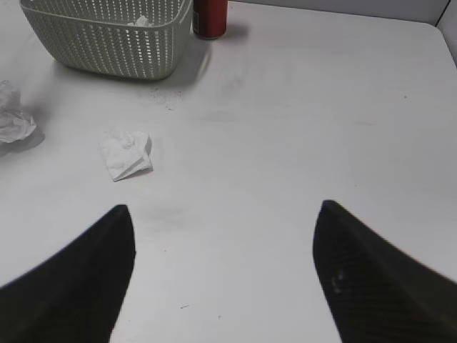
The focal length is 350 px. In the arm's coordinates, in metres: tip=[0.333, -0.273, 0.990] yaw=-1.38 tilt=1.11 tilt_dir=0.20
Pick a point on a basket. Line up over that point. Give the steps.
Basket: pixel (86, 33)
Where the gripper would land: below the image
Error right in the image ≈ -0.162 m
Error up in the image ≈ 0.323 m
Image right, in the arm's axes = (cos(yaw), sin(yaw)) = (cos(-1.38), sin(-1.38)) = (0.190, -0.982)
Image up, in the arm's axes = (-sin(yaw), cos(yaw)) = (0.982, 0.190)
Move = error right · image right + error up · image up = -0.162 · (0.190, -0.982) + 0.323 · (0.982, 0.190) = (0.286, 0.220) m
Goal = tip + move = (0.333, -0.273) + (0.286, 0.220) = (0.619, -0.053) m
Length of the move = √(0.286² + 0.220²) = 0.361 m
Lined up already (within 0.02 m)? 0.361 ≥ 0.02, so no
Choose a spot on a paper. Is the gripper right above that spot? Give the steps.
Paper: pixel (124, 149)
Where the gripper would land: below the image
Error right in the image ≈ -0.115 m
Error up in the image ≈ 0.207 m
Image right, in the arm's axes = (cos(yaw), sin(yaw)) = (cos(-1.38), sin(-1.38)) = (0.190, -0.982)
Image up, in the arm's axes = (-sin(yaw), cos(yaw)) = (0.982, 0.190)
Move = error right · image right + error up · image up = -0.115 · (0.190, -0.982) + 0.207 · (0.982, 0.190) = (0.181, 0.152) m
Goal = tip + move = (0.333, -0.273) + (0.181, 0.152) = (0.514, -0.121) m
Length of the move = √(0.181² + 0.152²) = 0.236 m
Lined up (within 0.02 m)? 0.236 ≥ 0.02, so no
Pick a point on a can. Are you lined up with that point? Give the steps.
Can: pixel (210, 12)
Where the gripper would land: below the image
Error right in the image ≈ -0.019 m
Error up in the image ≈ 0.407 m
Image right, in the arm's axes = (cos(yaw), sin(yaw)) = (cos(-1.38), sin(-1.38)) = (0.190, -0.982)
Image up, in the arm's axes = (-sin(yaw), cos(yaw)) = (0.982, 0.190)
Move = error right · image right + error up · image up = -0.019 · (0.190, -0.982) + 0.407 · (0.982, 0.190) = (0.396, 0.096) m
Goal = tip + move = (0.333, -0.273) + (0.396, 0.096) = (0.729, -0.177) m
Length of the move = √(0.396² + 0.096²) = 0.407 m
Lined up (within 0.02 m)? 0.407 ≥ 0.02, so no
